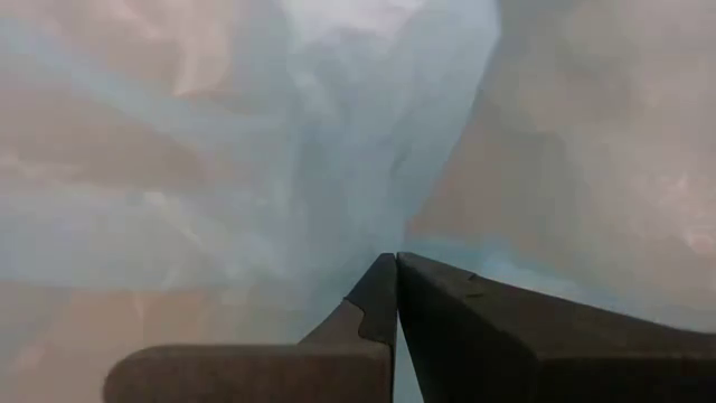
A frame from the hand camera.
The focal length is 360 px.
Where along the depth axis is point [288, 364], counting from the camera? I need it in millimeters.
Somewhere near 38 millimeters.
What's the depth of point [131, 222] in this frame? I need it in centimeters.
The camera is 13.2 centimeters from point [131, 222].
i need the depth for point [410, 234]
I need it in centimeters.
Around 14.2 centimeters.
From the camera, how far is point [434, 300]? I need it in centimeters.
7.4 centimeters, roughly.
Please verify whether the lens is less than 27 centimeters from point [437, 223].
Yep.
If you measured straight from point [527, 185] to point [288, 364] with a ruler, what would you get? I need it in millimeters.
Looks like 130 millimeters.
